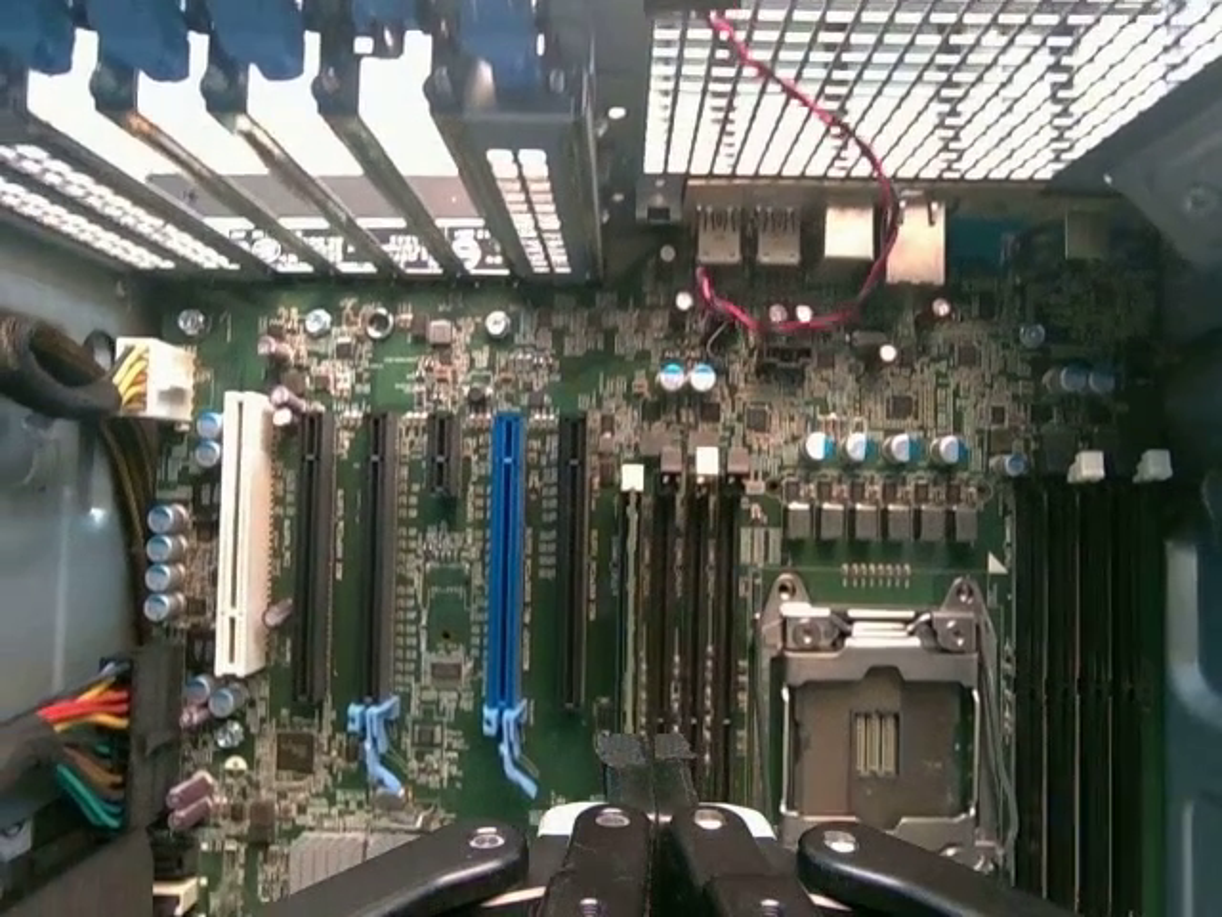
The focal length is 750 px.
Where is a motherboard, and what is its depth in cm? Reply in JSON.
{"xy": [489, 526], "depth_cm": 24.1}
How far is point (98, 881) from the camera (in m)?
0.194
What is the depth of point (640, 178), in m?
0.209
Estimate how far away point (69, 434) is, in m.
0.215
